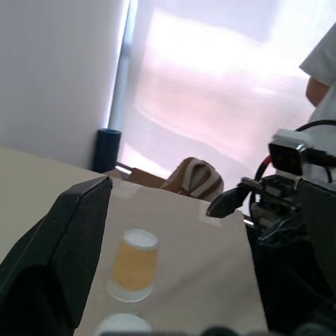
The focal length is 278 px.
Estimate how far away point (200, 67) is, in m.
1.268
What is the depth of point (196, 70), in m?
1.279
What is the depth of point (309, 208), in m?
0.093
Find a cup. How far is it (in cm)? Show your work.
Pixel: (133, 264)
Opposite edges: (130, 301), (138, 228)
Apparent size = √((138 − 130)² + (301 − 228)²) = 73 px
Physical size ≈ 10.0 cm
Depth = focal length × physical size ÷ apparent size = 278 × 10.0 ÷ 73 = 38.1 cm
